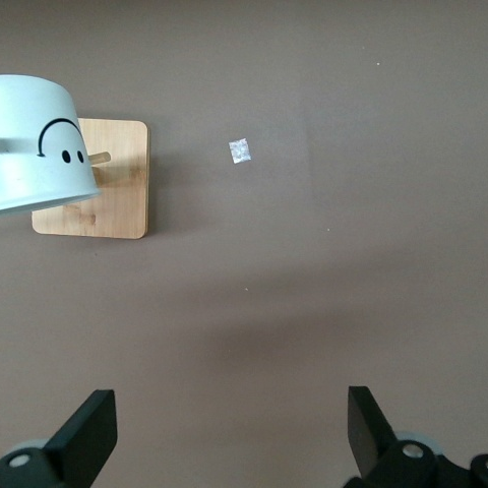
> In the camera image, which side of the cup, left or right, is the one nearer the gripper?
right
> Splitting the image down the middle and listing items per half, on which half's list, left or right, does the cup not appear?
right
